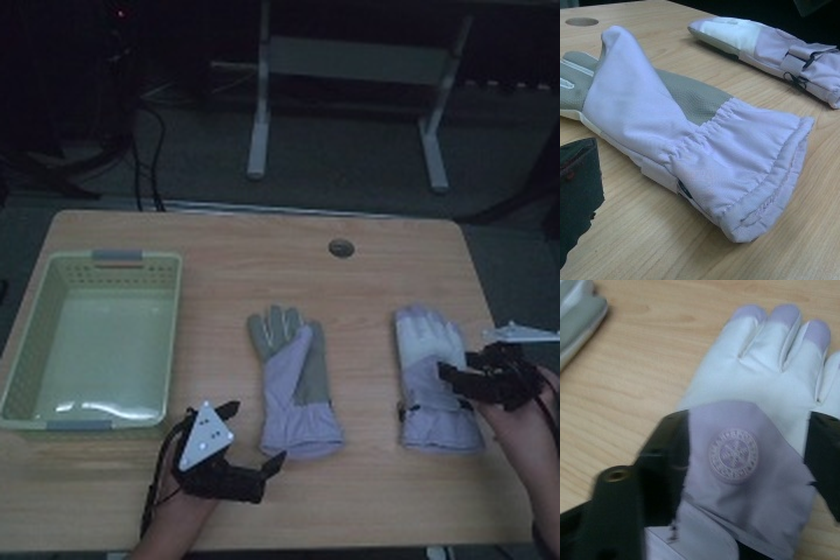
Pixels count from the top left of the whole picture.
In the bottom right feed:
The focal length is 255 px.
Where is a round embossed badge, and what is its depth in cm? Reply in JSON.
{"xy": [733, 454], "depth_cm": 12.6}
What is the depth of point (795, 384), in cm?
15.7
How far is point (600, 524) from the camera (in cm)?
5.1
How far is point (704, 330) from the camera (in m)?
0.235
